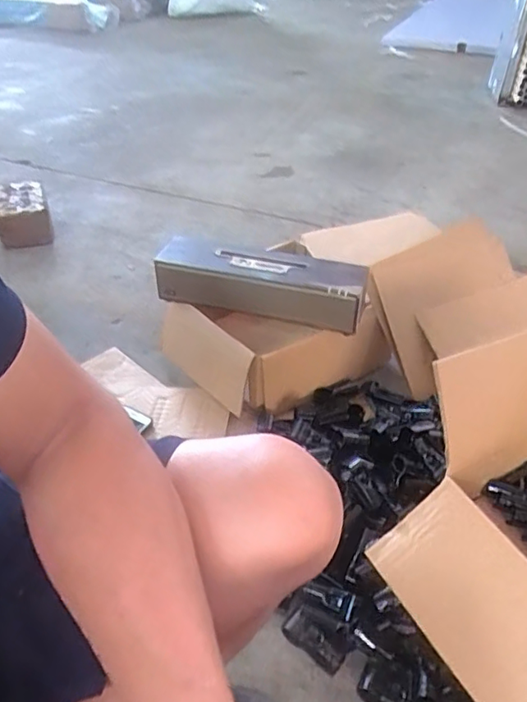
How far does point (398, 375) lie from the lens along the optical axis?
1.112 m

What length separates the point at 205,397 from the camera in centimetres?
108.5

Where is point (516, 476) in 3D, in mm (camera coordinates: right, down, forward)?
(371, 183, 827)

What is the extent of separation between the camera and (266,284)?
1.022m

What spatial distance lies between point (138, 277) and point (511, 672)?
122.2 cm

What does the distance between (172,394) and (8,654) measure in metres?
0.709

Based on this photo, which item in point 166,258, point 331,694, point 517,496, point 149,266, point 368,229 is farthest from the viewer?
point 149,266

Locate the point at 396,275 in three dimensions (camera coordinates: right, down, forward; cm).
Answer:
(25.4, -14.6, 108.1)

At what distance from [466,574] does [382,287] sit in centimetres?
60.0

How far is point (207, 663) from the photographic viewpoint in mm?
295

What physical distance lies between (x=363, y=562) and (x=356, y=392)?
388 millimetres

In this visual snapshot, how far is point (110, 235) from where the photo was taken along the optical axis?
5.680ft

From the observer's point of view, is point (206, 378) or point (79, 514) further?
point (206, 378)

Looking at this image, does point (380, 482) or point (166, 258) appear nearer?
point (380, 482)

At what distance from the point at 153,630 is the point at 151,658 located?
0.013m

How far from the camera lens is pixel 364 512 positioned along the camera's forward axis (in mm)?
804

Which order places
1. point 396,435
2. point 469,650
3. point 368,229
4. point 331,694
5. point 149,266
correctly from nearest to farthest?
point 469,650 < point 331,694 < point 396,435 < point 368,229 < point 149,266

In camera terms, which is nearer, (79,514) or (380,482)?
(79,514)

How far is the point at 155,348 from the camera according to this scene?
1.190 metres

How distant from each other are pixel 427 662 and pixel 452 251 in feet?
2.341

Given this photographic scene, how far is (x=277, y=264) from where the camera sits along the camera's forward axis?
1.048 metres

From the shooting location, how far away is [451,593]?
1.993 feet

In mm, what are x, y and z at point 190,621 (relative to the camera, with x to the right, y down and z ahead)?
(-40, 148, 308)
